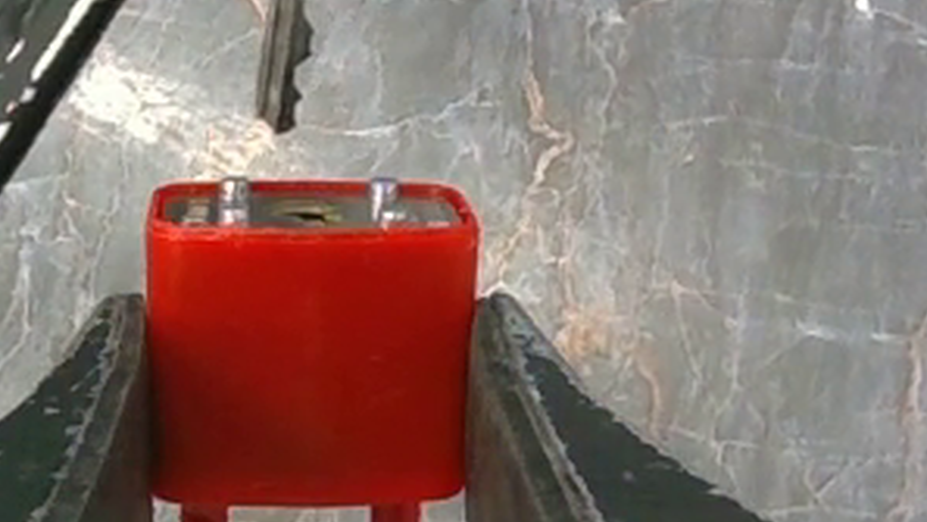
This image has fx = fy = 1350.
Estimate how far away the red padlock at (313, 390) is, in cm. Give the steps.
True span ≈ 3.3 cm
Endpoints: (313, 182), (313, 504)
Apparent span = 504 − 182 = 322 px
Distance from the camera = focal length × true span ÷ apparent span = 1350 × 3.3 ÷ 322 = 13.8 cm
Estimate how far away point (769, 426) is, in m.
0.288
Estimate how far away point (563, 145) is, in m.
0.313
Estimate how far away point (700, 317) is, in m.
0.297
